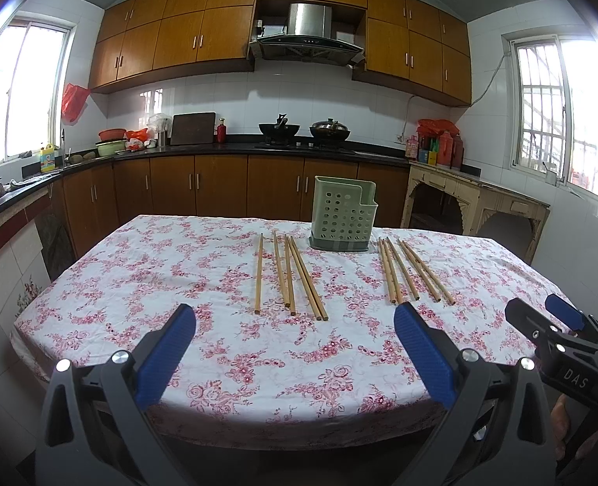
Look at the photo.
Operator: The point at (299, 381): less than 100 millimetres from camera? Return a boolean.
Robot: false
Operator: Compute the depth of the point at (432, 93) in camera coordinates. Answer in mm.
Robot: about 1636 millimetres
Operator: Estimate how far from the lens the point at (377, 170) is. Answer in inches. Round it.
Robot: about 63 inches
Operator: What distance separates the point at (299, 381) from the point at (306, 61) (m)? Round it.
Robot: about 2.29 metres
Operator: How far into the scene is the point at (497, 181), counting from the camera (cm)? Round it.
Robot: about 142 centimetres
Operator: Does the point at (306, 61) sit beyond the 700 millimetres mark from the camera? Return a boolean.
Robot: true
